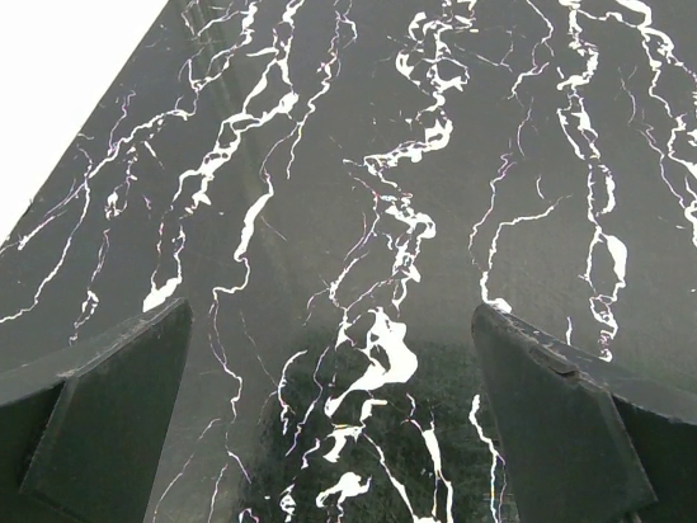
Q1. How far from the camera would you say the spot at (179, 231) is? Reply in plain English.
A1. The spot at (179, 231) lies at roughly 28.5 cm from the camera.

Q2. How distant is the spot at (47, 401) from the spot at (323, 500)? Reply in plain English.
A2. The 3D distance between the spot at (323, 500) and the spot at (47, 401) comes to 15.3 cm.

Q3. Which one's further back, the spot at (234, 108) or the spot at (417, 202)? Reply in plain English.
A3. Between the spot at (234, 108) and the spot at (417, 202), the more distant from the lens is the spot at (234, 108).

Q4. Give me the range from the camera to the spot at (432, 140). Reply in plain English.
A4. From the viewpoint of this photo, the spot at (432, 140) is 31.1 cm away.

